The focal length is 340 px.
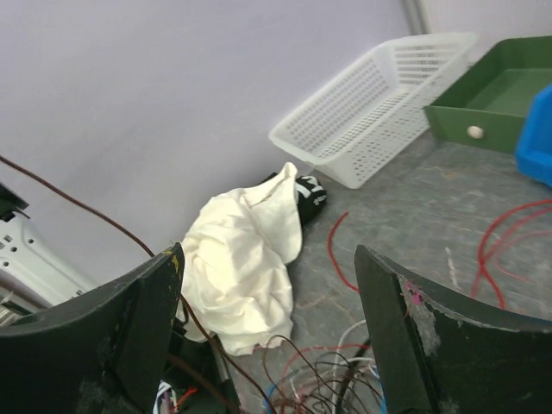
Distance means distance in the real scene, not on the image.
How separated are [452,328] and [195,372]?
0.470 meters

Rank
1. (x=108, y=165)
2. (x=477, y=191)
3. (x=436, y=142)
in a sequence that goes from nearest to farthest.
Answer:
(x=477, y=191)
(x=436, y=142)
(x=108, y=165)

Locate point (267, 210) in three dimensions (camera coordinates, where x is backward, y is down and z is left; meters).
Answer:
(-0.598, 0.006, 0.012)

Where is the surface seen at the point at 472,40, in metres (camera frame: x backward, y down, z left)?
(-0.540, -0.270, -0.321)

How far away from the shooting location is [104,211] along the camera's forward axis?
67.5 cm

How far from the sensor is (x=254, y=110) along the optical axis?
0.709 m

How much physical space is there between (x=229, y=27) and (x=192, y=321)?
0.525 m

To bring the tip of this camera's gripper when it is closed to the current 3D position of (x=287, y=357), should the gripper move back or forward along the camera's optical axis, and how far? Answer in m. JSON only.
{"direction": "forward", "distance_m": 0.293}

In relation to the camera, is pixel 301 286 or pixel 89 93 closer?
pixel 301 286

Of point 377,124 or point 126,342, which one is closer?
point 126,342

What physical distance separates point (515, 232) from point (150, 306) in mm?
435

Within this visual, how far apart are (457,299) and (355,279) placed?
0.395m

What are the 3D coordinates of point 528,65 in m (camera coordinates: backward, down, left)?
(-0.567, -0.243, -0.432)

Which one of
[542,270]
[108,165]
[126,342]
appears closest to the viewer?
[126,342]

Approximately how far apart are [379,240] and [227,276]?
0.227m

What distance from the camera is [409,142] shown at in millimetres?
599

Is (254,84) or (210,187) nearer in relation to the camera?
(254,84)

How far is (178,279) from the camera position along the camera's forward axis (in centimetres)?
13.8

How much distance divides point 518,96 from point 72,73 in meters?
0.743

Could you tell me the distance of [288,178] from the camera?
625 mm

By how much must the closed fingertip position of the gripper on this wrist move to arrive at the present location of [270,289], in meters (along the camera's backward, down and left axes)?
(-0.345, 0.099, 0.004)

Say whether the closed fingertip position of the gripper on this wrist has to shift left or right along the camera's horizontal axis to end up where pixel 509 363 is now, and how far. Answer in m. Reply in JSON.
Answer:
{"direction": "right", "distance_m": 0.040}

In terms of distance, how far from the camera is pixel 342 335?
16.65 inches

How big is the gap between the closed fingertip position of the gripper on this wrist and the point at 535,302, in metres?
0.332

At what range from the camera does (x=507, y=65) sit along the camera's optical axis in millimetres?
590

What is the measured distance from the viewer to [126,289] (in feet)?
0.311

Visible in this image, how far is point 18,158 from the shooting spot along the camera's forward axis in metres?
0.583
